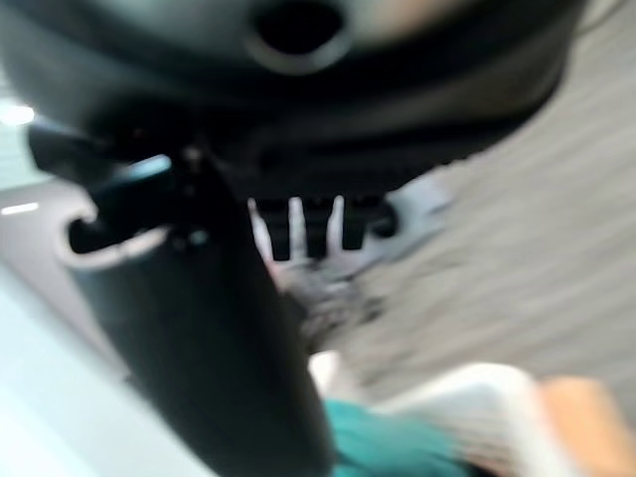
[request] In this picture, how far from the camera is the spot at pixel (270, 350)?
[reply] The depth is 3.2 inches.
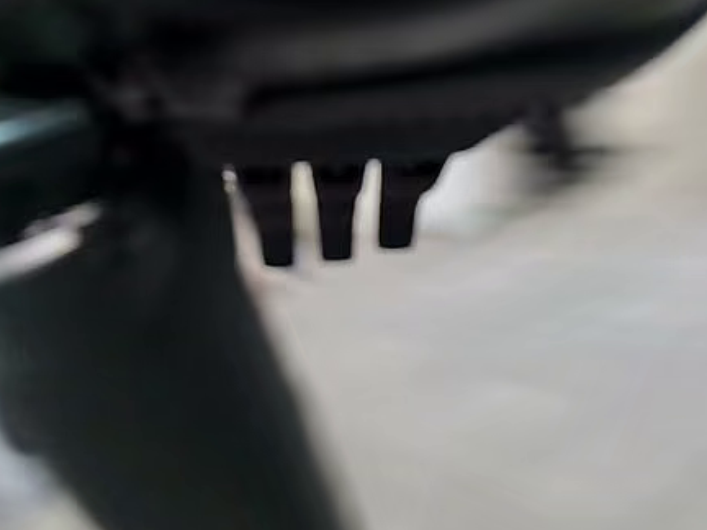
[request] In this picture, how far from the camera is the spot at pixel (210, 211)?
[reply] The depth is 2.7 inches.
